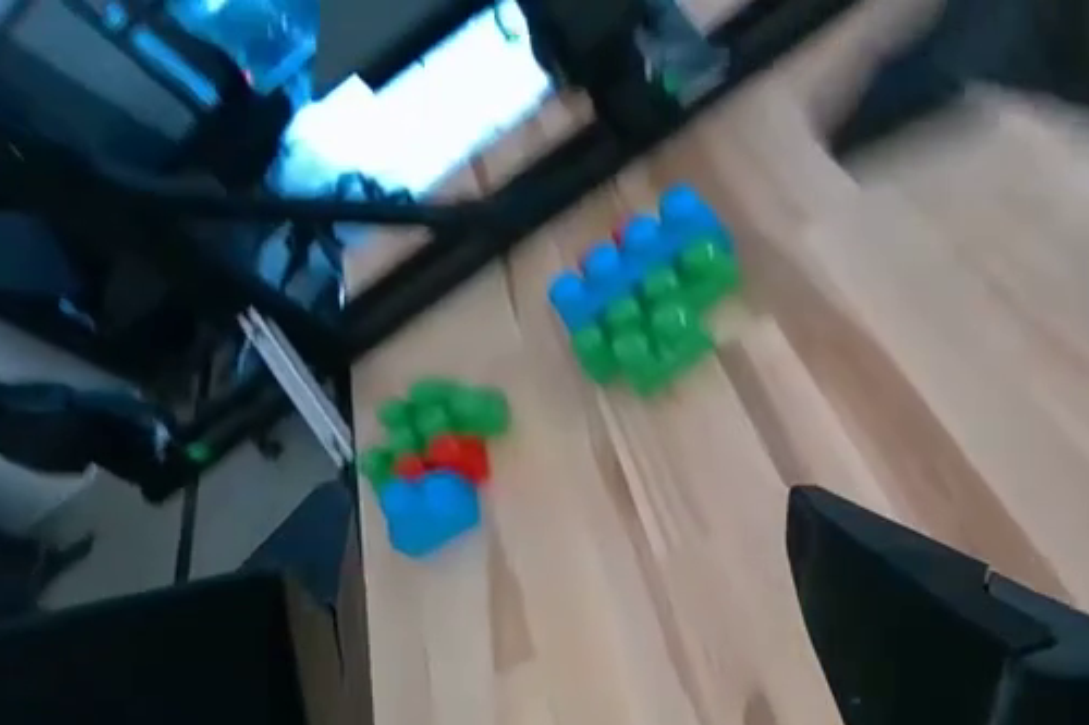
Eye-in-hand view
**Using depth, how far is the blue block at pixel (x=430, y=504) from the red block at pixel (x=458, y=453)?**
~4.2 cm

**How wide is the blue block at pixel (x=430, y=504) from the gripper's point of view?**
I'd estimate 6.4 cm.

